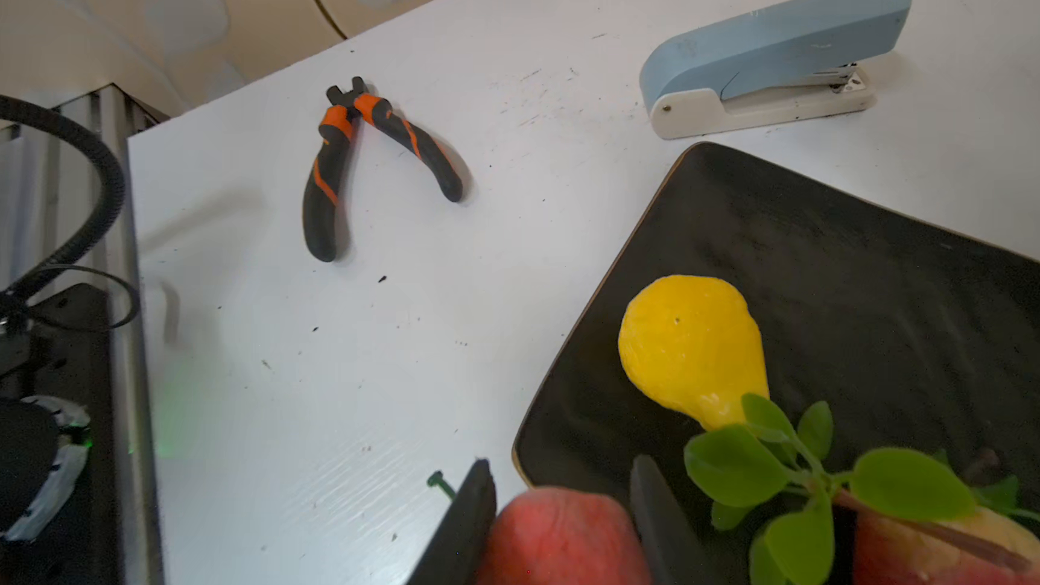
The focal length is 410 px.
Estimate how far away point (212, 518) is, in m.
0.188
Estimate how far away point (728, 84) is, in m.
0.246
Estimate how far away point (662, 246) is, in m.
0.216
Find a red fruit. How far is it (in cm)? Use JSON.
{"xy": [564, 564], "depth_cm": 7.6}
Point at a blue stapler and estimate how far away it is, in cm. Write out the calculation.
Location: (761, 69)
Edge pixels: (766, 8), (795, 119)
Apparent size = √((795 − 766)² + (119 − 8)²) = 115 px
Physical size ≈ 6.9 cm
Distance from the camera = focal length × physical size / apparent size = 410 × 6.9 / 115 = 24.6 cm
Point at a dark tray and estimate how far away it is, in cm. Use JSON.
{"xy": [954, 347], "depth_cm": 18.2}
